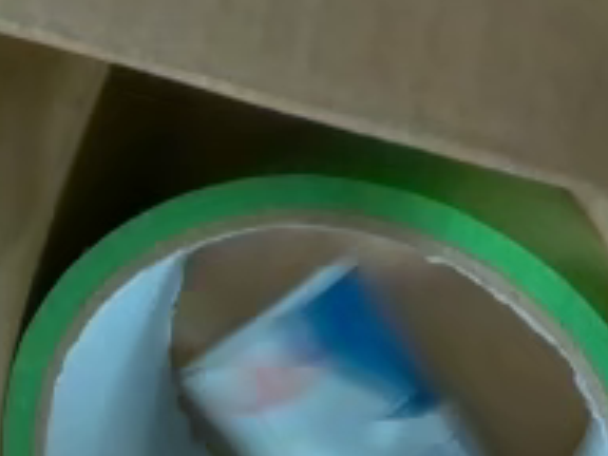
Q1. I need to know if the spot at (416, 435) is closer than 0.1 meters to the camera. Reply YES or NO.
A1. NO

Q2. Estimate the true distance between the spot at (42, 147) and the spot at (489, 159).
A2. Close to 7.5 centimeters.

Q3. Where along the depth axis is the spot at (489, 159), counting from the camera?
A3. Its depth is about 7.1 centimeters.

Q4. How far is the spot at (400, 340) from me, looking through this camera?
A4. That's 17.5 centimeters.

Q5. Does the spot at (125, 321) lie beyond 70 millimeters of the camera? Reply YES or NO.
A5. YES

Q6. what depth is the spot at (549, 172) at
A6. About 7.0 centimeters.

